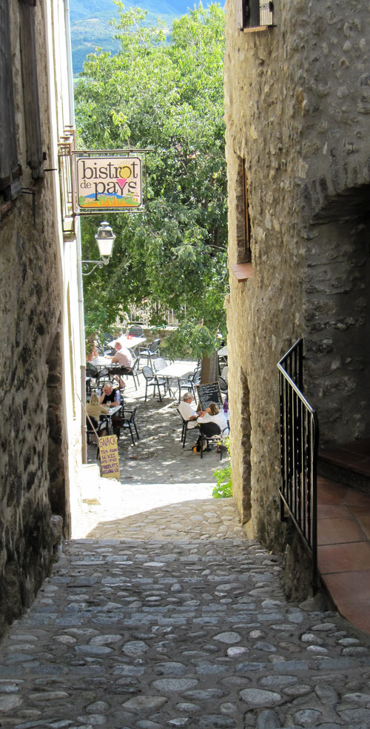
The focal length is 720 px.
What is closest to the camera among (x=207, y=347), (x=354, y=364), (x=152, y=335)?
(x=354, y=364)

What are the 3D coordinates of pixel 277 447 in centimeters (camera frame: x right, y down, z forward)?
(72, 65, 563)

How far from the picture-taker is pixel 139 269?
562 inches

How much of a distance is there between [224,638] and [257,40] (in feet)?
14.4

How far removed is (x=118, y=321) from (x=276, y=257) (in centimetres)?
1691

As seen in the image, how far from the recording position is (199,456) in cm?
1329

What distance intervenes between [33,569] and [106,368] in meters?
12.1

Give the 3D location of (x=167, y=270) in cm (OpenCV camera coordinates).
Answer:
(-32, -171, 1315)

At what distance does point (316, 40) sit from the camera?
4539 millimetres

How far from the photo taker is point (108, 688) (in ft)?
8.91

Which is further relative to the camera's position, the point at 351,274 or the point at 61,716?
the point at 351,274

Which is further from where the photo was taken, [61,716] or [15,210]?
[15,210]

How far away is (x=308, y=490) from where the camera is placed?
12.2 feet

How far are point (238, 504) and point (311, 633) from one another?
16.7ft

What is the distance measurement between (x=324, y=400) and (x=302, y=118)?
74.8 inches

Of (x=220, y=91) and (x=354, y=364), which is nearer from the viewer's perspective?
(x=354, y=364)

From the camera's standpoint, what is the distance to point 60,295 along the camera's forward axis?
7.25m

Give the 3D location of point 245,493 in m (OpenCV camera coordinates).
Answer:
(0.65, 1.39, 7.77)

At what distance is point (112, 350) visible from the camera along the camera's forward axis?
1828 cm

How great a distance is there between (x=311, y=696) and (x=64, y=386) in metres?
5.17

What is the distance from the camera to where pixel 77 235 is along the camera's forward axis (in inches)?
423

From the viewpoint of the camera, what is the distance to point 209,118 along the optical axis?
1390 centimetres

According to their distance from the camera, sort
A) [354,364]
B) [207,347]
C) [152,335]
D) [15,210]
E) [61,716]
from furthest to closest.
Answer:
1. [152,335]
2. [207,347]
3. [354,364]
4. [15,210]
5. [61,716]
